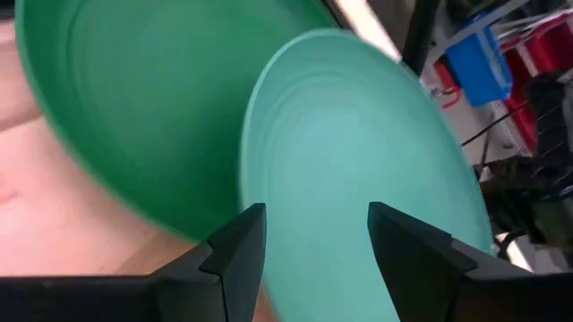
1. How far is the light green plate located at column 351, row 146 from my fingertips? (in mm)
96
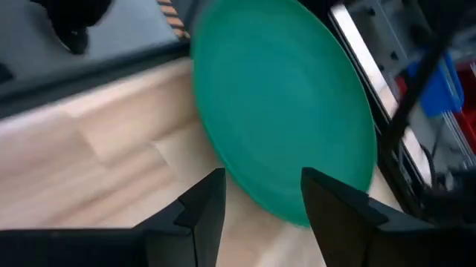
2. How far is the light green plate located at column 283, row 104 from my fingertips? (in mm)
154
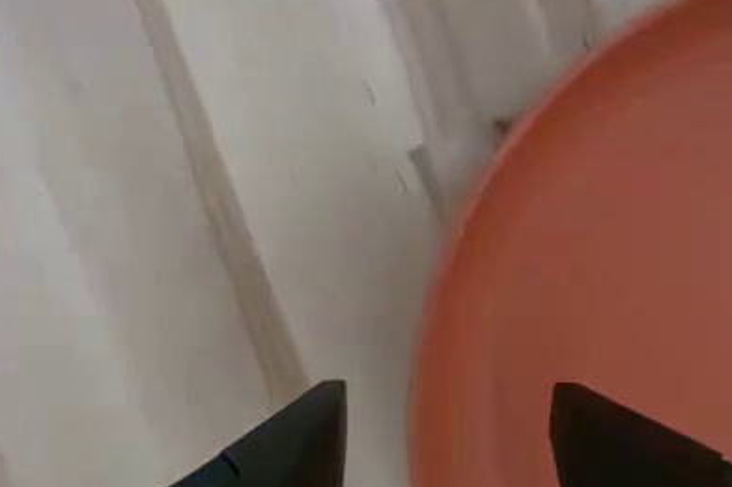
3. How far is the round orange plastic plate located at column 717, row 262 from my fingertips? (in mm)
78
